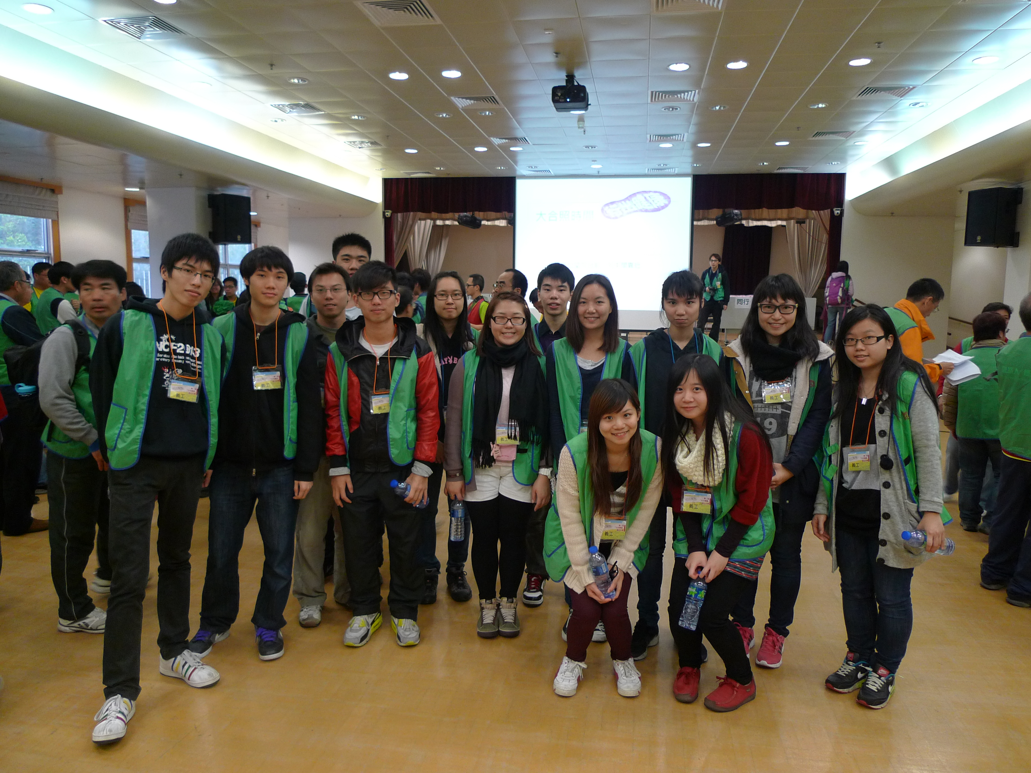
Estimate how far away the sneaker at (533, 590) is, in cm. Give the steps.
Opposite edges: (534, 574), (532, 607)
Actual size parallel to the image plane ≈ 17.4 cm
Size in pixels = √((534 - 532)² + (607 - 574)²) = 33 px
Focal length ≈ 710 px
Distance = focal length · actual size / size in pixels = 710 · 17.4 / 33 = 374.4 cm
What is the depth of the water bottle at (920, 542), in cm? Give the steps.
Opposite edges: (902, 538), (955, 544)
Actual size parallel to the image plane ≈ 19.4 cm
Size in pixels = √((955 - 902)² + (544 - 538)²) = 53 px
Distance = focal length · actual size / size in pixels = 710 · 19.4 / 53 = 259.9 cm
